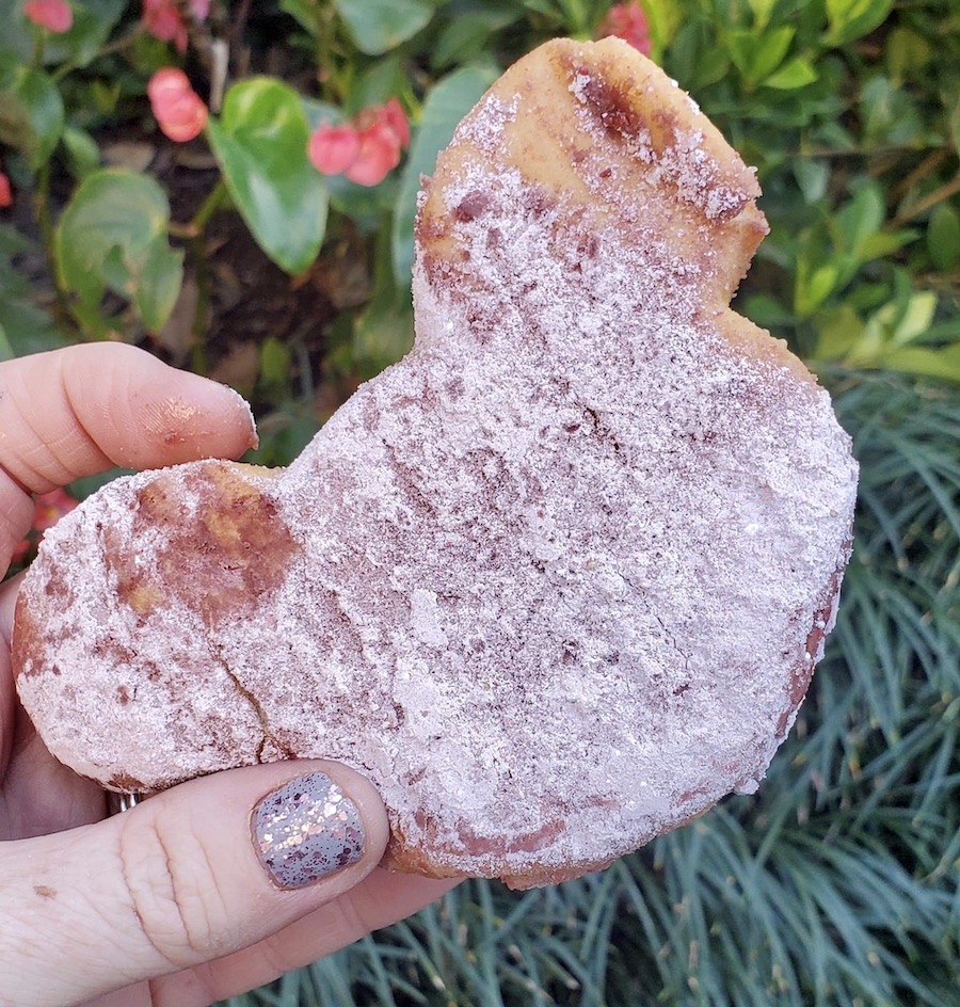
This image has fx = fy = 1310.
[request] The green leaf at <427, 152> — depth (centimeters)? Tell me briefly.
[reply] Relative to the camera, the green leaf at <427, 152> sits at a depth of 42.7 cm.
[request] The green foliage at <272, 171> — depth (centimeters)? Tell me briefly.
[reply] Relative to the camera, the green foliage at <272, 171> sits at a depth of 43.1 cm.
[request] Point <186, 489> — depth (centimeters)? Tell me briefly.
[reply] Relative to the camera, point <186, 489> sits at a depth of 32.9 cm.
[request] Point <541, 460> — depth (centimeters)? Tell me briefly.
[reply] Relative to the camera, point <541, 460> sits at a depth of 31.9 cm.
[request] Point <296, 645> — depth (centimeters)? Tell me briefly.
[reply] Relative to the camera, point <296, 645> sits at a depth of 32.3 cm.
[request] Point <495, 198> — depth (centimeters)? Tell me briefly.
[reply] Relative to the camera, point <495, 198> sits at a depth of 31.5 cm.
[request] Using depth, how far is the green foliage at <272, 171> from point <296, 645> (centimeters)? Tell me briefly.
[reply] The segment joining the green foliage at <272, 171> and point <296, 645> has a length of 18.2 cm.
